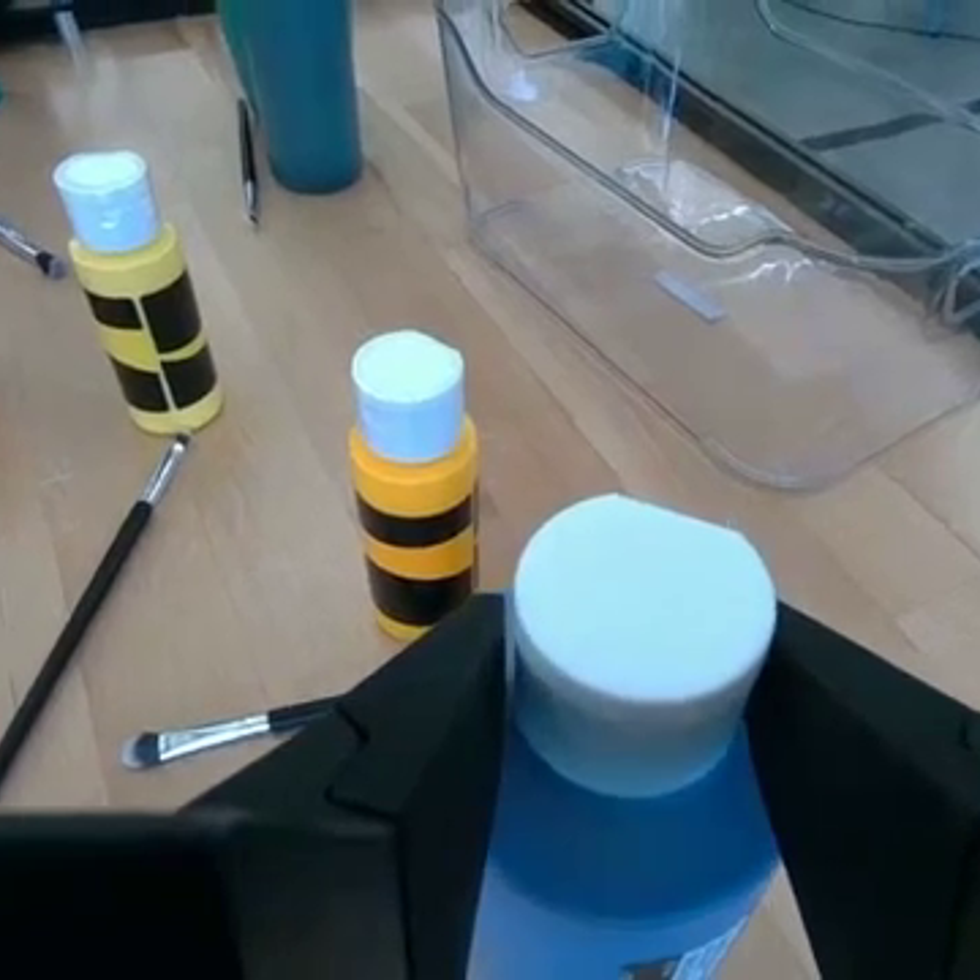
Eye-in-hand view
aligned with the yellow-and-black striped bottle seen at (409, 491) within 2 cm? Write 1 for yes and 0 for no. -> 0
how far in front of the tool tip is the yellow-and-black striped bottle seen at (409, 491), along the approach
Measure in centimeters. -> 11.2 cm
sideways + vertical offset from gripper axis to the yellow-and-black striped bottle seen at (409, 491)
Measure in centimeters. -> left: 4.6 cm / down: 2.5 cm
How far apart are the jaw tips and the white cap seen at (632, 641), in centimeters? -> 2.1 cm
